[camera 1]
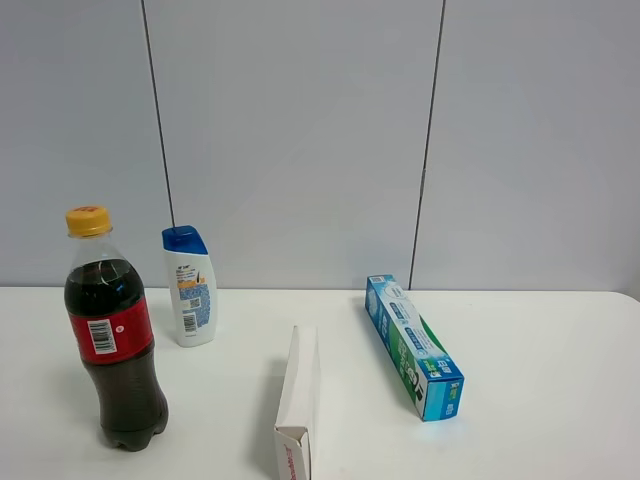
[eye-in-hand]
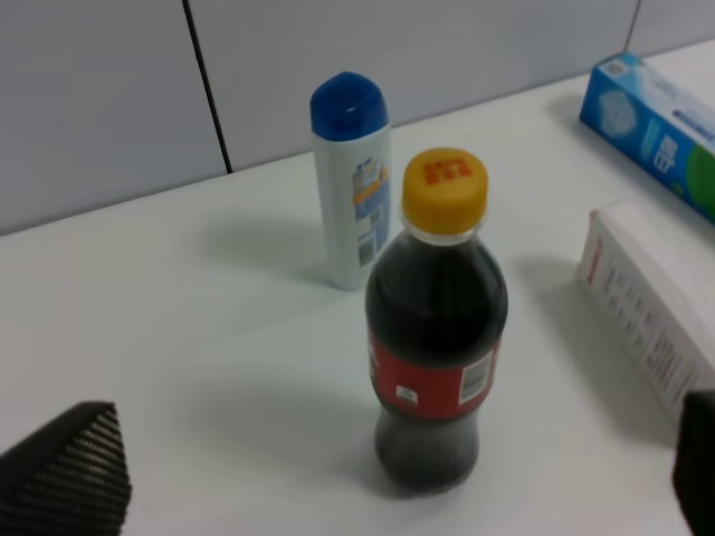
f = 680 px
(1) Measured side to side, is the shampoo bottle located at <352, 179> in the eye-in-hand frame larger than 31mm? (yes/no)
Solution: Yes
